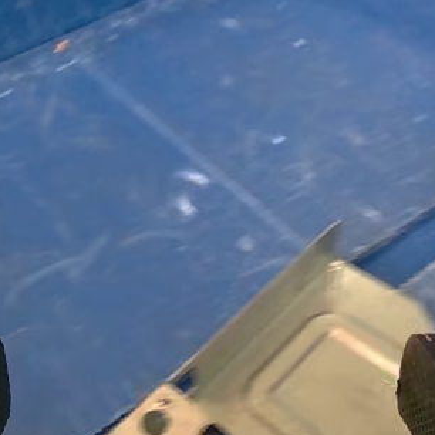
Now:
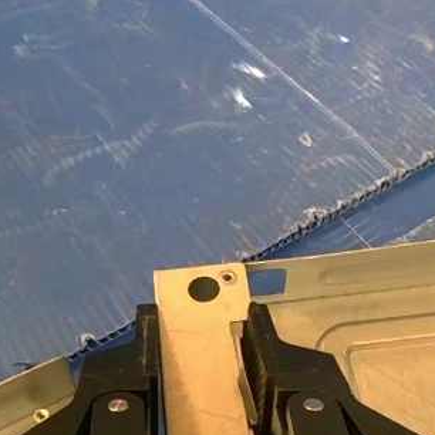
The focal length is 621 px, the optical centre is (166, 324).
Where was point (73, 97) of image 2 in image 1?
[30, 215]
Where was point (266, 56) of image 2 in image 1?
[207, 161]
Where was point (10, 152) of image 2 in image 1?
out of view
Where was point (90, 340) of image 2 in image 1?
out of view
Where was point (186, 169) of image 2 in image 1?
[136, 280]
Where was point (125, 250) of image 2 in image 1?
[81, 366]
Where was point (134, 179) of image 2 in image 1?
[88, 294]
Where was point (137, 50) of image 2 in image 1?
[88, 164]
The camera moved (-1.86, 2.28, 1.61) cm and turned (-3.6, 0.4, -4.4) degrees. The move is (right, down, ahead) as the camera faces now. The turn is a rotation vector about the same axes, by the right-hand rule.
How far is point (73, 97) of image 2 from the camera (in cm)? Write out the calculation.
Same point in image 1: (30, 215)
Lens distortion: small
With the camera's turn undone = (30, 215) rotated by (3.6, -0.4, 4.4) degrees = (34, 164)
Shift in y = 164 - 97 = 67 px
Pixels from centre = 164 - 324 = -160 px
Depth = (focal length · move down - pixels from centre · move ahead) / shift = (621 · 2.28 - (-160) · 1.61) / 67 = (1415.88 - (-257.6)) / 67 = 1673.48 / 67 = 25.0 cm
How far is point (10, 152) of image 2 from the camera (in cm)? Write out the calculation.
Same point in image 1: out of view, so can't triangulate
Depth by eye ≈ 23.0 cm
